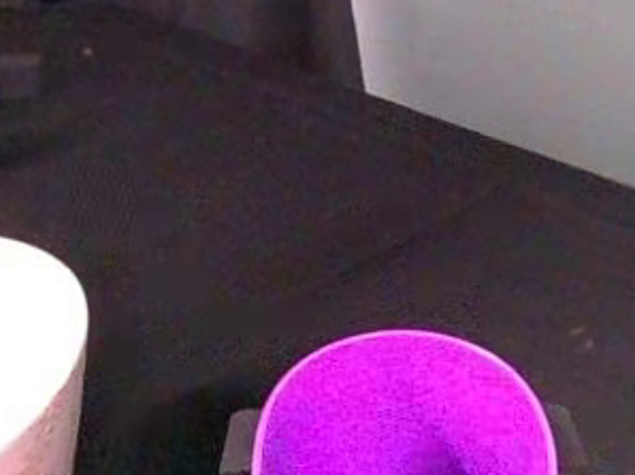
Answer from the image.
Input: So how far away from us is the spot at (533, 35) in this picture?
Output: 79.6 centimeters
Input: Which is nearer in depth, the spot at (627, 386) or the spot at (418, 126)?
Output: the spot at (627, 386)
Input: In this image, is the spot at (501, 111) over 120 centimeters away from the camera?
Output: nope
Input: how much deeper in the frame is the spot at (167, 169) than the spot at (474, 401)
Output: 32.1 centimeters
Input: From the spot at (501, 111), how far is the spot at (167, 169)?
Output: 48.4 centimeters
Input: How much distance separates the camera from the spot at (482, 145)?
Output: 47.7 centimeters
